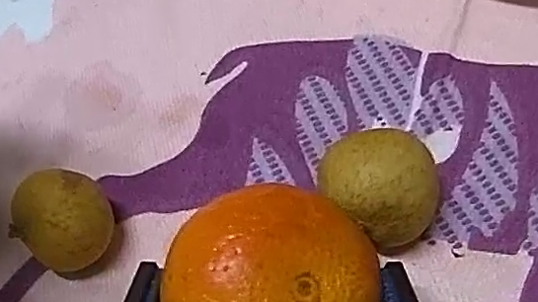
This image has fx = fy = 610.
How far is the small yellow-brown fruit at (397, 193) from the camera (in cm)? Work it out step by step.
Actual size ~ 2.7 cm
Edges: (340, 138), (431, 225)
Size in pixels = sqrt((431 - 340)**2 + (225 - 138)**2) = 126 px
Depth = focal length * actual size / size in pixels = 610 * 2.7 / 126 = 13.1 cm
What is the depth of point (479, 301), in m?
0.123
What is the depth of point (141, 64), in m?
0.186
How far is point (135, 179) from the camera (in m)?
0.160
